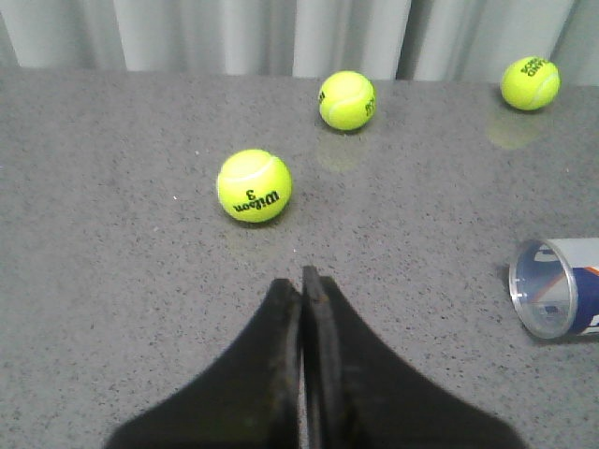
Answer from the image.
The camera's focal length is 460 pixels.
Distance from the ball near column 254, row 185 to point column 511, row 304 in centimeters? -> 23.6 centimeters
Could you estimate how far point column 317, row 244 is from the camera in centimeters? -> 42.0 centimeters
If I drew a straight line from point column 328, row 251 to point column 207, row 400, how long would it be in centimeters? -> 35.3 centimeters
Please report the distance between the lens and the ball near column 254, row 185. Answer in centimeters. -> 39.4 centimeters
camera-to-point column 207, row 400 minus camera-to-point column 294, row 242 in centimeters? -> -35.6 centimeters
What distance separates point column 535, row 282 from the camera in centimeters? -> 38.1 centimeters
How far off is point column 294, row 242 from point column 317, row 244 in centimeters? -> 2.2 centimeters
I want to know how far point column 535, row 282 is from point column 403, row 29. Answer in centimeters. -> 38.0 centimeters
